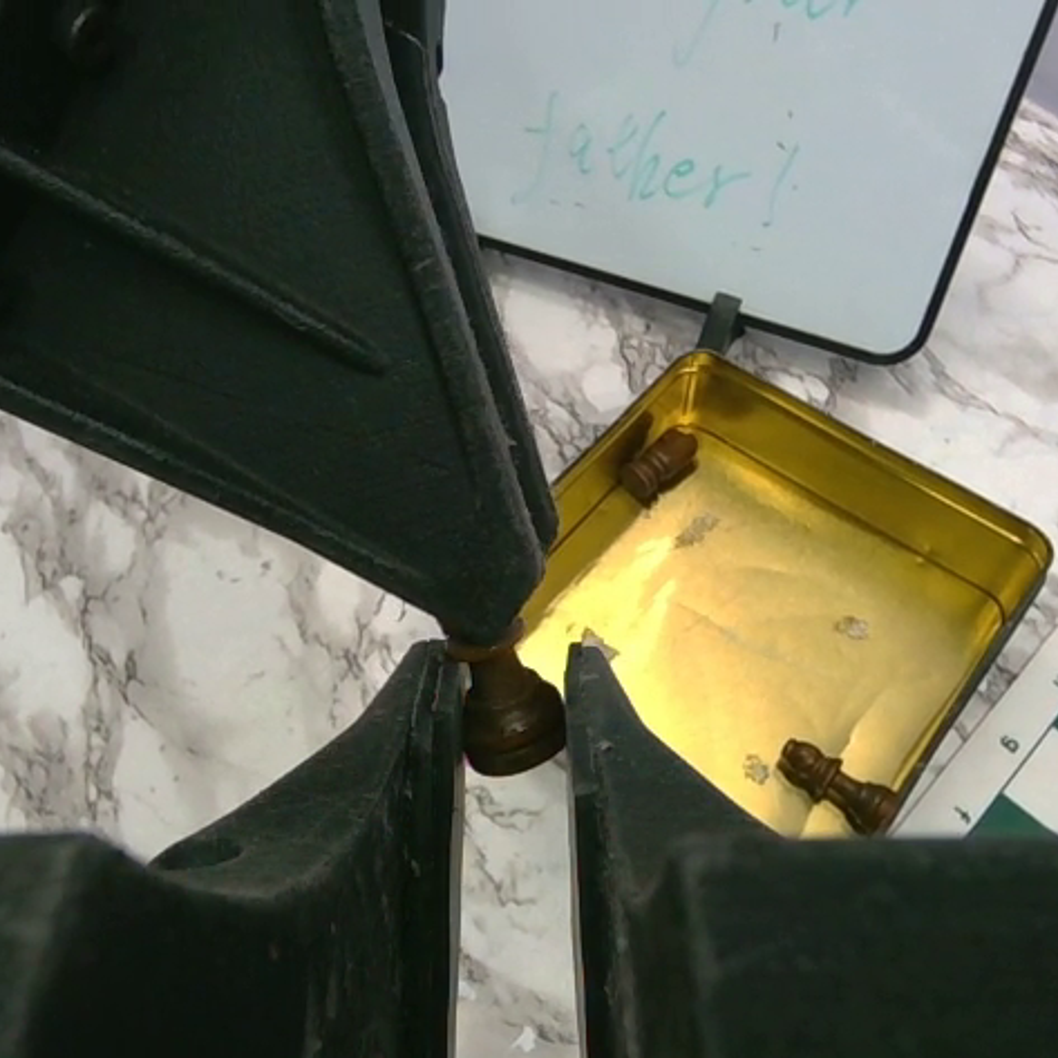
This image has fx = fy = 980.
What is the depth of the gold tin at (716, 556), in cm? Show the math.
Real size ≈ 17.9 cm
Endpoints: (573, 464), (959, 713)
Apparent size = √((959 - 573)² + (713 - 464)²) = 459 px
Distance from the camera = focal length × real size / apparent size = 980 × 17.9 / 459 = 38.2 cm
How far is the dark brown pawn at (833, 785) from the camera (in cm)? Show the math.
Real size ≈ 4.4 cm
Endpoints: (781, 755), (891, 820)
Apparent size = √((891 - 781)² + (820 - 755)²) = 128 px
Distance from the camera = focal length × real size / apparent size = 980 × 4.4 / 128 = 33.7 cm
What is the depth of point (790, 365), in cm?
48.8
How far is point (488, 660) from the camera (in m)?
0.134
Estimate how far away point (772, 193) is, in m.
0.451
